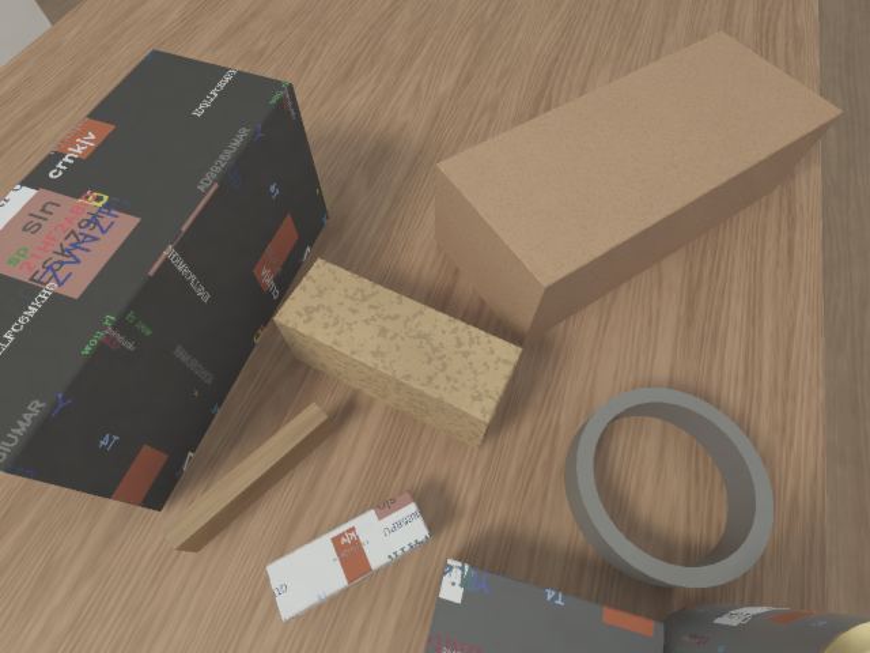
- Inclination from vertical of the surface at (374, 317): 90°
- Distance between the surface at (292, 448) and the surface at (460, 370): 9.0cm
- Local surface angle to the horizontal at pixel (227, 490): 1°
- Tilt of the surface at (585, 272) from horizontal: 89°
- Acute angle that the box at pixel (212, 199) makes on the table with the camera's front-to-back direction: 18°
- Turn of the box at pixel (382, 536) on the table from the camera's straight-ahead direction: 61°
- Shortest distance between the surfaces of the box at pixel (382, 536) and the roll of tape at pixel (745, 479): 7.2cm
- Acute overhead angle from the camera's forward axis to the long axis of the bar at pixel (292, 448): 44°
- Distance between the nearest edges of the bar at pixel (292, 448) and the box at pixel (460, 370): 2.2cm
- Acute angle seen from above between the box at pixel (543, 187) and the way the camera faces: 56°
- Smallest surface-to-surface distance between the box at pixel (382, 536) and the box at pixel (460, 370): 3.8cm
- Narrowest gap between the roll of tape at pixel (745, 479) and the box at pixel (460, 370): 4.3cm
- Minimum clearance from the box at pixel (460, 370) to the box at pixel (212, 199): 2.7cm
